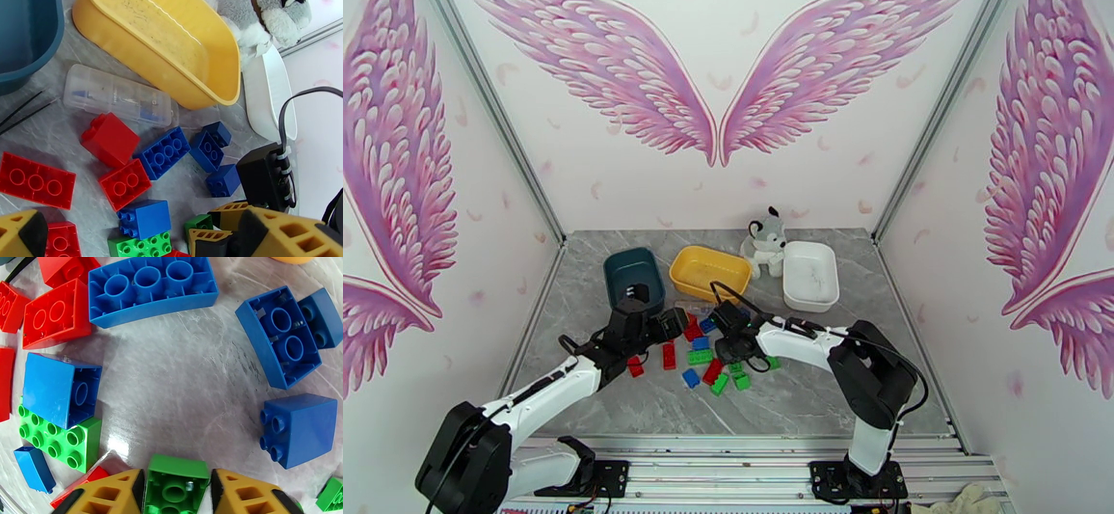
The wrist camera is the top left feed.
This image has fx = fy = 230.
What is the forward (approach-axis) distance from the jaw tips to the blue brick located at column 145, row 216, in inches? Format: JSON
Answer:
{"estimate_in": 2.8}
